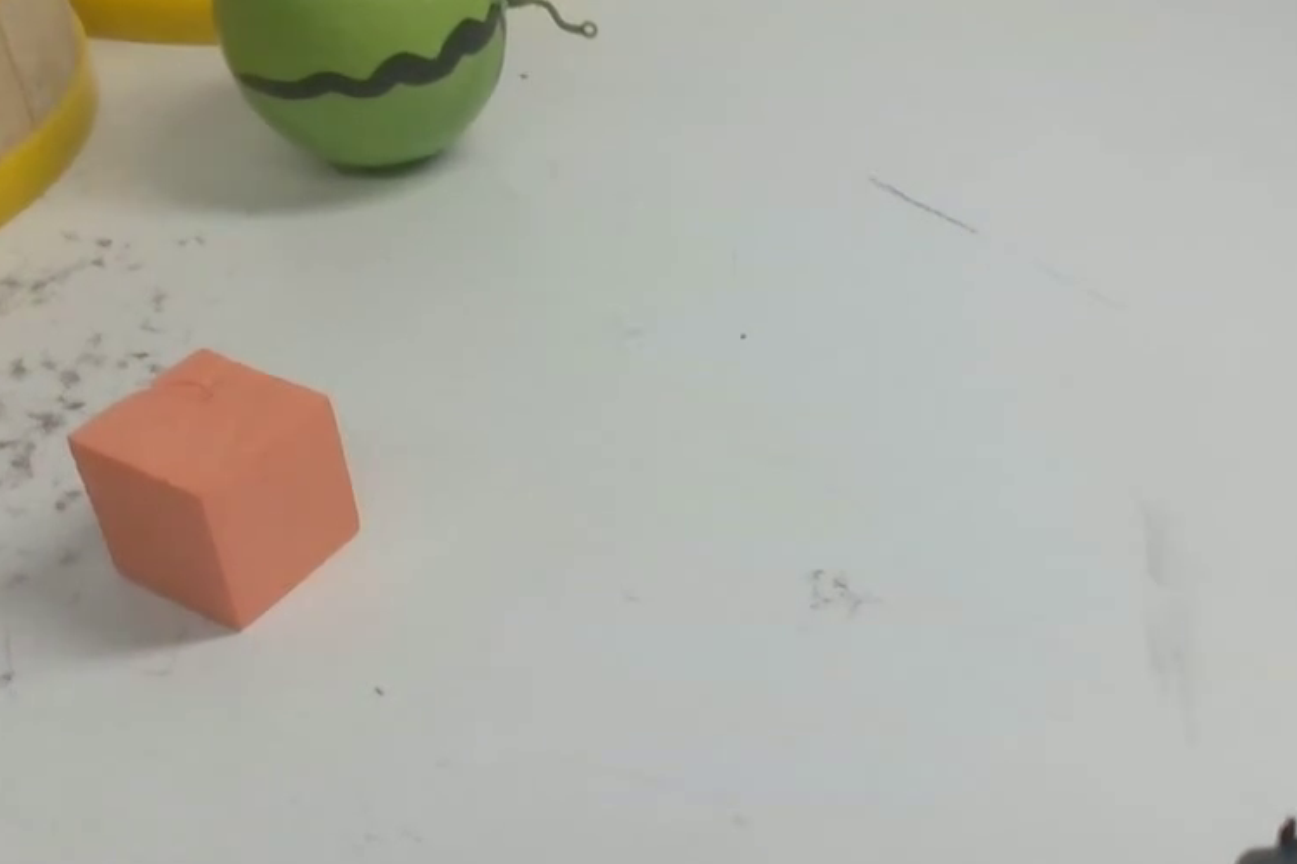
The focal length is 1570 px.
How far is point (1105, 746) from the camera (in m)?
0.275
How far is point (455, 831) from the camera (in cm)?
26.9
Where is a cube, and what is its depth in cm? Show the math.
Pixel: (210, 457)
Edges: (111, 560), (334, 416)
Size in pixels = √((334 - 111)² + (560 - 416)²) = 265 px
Physical size ≈ 5.4 cm
Depth = focal length · physical size / size in pixels = 1570 · 5.4 / 265 = 32.0 cm
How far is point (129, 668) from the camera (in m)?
0.301
